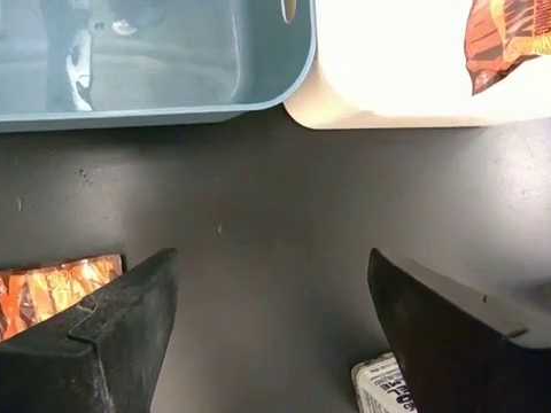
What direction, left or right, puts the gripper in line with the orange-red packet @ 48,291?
left
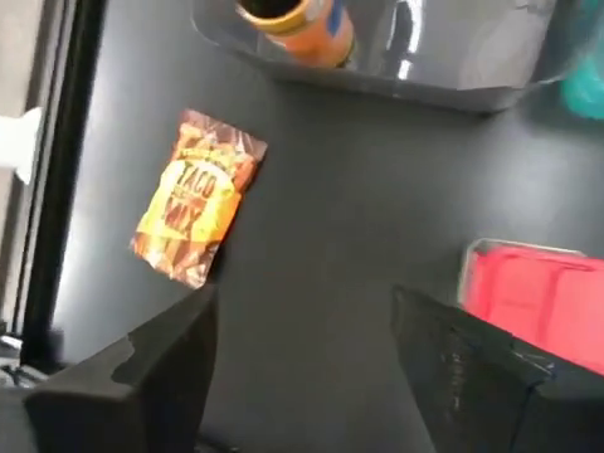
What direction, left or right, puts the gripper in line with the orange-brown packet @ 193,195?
left
